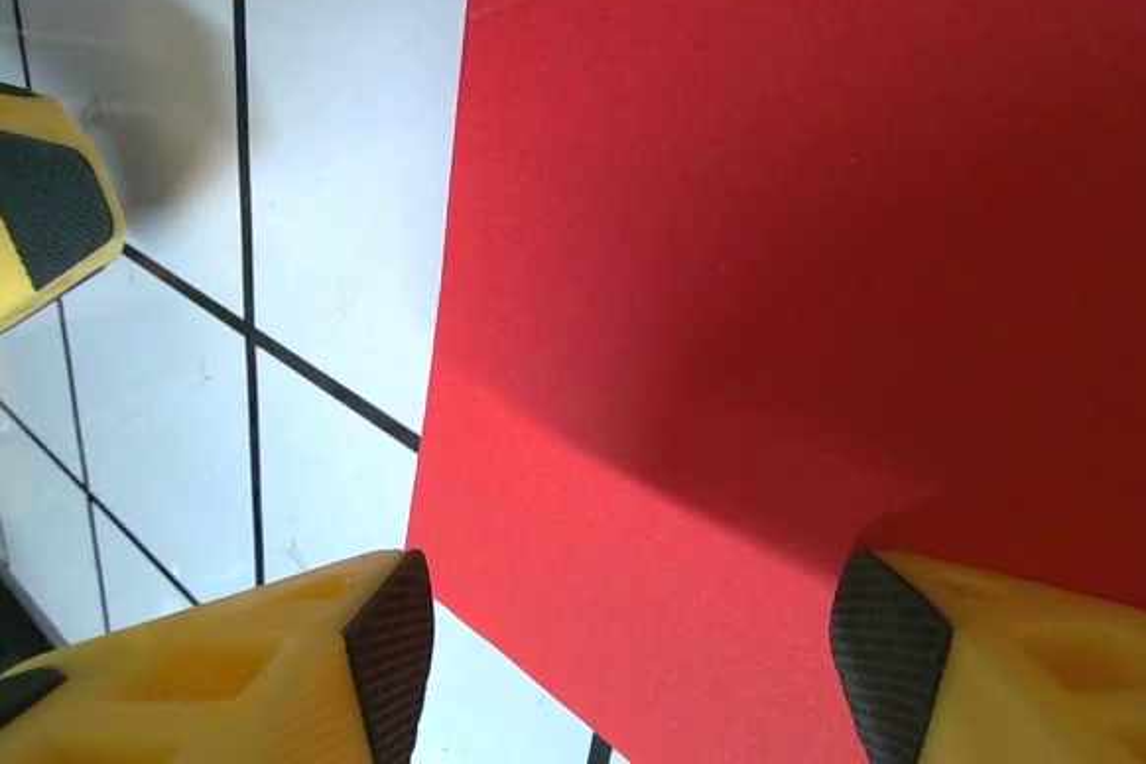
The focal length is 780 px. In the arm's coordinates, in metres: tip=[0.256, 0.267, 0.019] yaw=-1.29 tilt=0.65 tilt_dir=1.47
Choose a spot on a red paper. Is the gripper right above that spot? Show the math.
Red paper: at (855, 191)
Going straight down, the gripper lands at: (703, 537)
Gap right in the picture ≈ 0.020 m
Gap up in the picture ≈ 0.046 m
Picture right, in the arm's axes = (cos(yaw), sin(yaw)) = (cos(-1.29), sin(-1.29)) = (0.277, -0.961)
Picture up, in the arm's axes = (-sin(yaw), cos(yaw)) = (0.961, 0.277)
Move = gap right × picture right + gap up × picture up = 0.020 × (0.277, -0.961) + 0.046 × (0.961, 0.277) = (0.050, -0.006) m
Target = tip + move = (0.256, 0.267) + (0.050, -0.006) = (0.306, 0.261) m
Length of the move = √(0.050² + (-0.006)²) = 0.050 m
Lined up (within 0.02 m)? 0.050 ≥ 0.02, so no
